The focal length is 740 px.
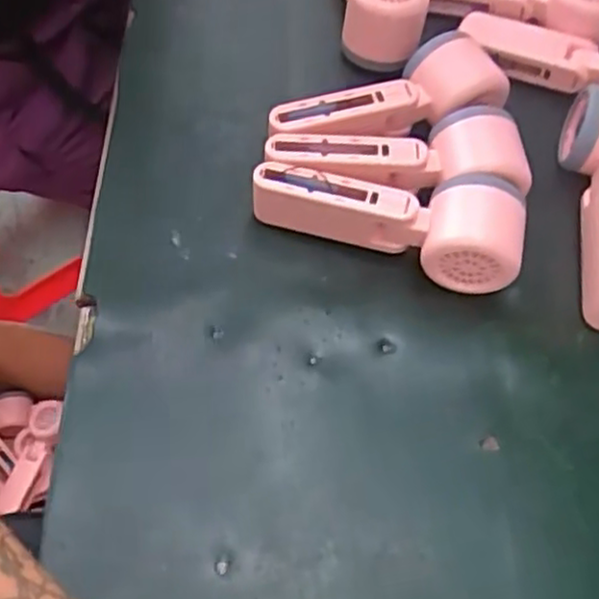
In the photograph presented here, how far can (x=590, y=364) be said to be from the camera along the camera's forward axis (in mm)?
458

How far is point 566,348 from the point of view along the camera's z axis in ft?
1.52

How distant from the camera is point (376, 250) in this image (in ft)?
1.57

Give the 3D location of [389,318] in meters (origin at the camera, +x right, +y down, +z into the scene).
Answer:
(0.055, 0.012, 0.462)

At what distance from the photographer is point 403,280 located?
0.48 m

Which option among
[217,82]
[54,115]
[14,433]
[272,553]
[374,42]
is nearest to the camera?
[272,553]

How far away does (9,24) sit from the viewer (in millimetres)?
704

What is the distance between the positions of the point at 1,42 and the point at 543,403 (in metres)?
0.59

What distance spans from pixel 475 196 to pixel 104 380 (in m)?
0.24

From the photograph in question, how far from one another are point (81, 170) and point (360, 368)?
18.45 inches

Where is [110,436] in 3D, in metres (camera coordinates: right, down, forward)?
(-0.102, 0.074, 0.395)

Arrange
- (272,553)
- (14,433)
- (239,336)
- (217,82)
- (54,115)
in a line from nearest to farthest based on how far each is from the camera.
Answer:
(272,553), (239,336), (217,82), (54,115), (14,433)

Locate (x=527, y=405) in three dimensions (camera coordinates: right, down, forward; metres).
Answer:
(0.132, 0.061, 0.442)

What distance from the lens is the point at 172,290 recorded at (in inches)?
18.13

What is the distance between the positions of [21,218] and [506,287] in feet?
3.50

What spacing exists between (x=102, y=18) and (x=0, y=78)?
0.13 meters

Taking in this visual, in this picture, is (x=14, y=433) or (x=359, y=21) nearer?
(x=359, y=21)

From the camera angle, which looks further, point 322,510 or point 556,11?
point 556,11

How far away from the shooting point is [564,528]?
0.41m

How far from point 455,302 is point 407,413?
8.3 cm

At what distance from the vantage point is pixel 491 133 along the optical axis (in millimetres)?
465

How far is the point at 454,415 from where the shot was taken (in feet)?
1.43

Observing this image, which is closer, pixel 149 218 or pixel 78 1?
pixel 149 218
